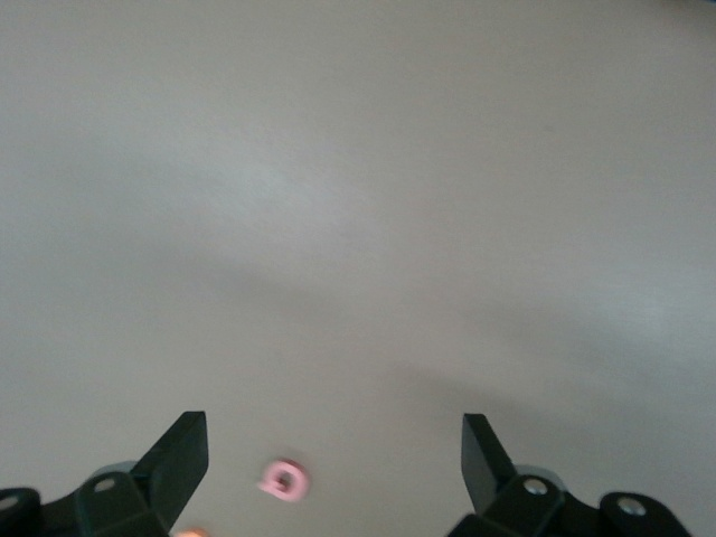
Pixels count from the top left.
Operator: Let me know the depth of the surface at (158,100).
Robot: The surface at (158,100) appears at a camera distance of 377 mm.
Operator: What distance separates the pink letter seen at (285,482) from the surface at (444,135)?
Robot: As the crow flies, the pink letter seen at (285,482) to the surface at (444,135) is 319 mm.
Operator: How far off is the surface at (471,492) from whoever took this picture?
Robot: From the viewpoint of this photo, the surface at (471,492) is 137 mm away.
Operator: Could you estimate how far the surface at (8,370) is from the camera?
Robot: Seen from the camera, the surface at (8,370) lies at a depth of 410 mm.
